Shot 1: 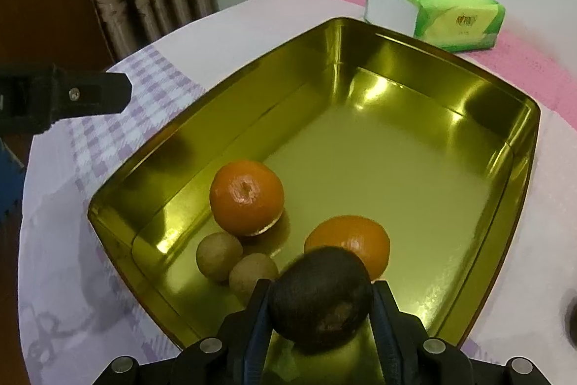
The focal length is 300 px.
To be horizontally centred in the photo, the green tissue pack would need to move left.
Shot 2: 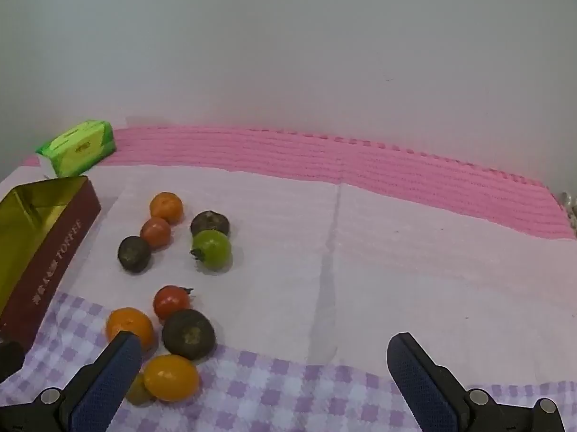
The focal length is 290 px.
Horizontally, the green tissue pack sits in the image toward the left.
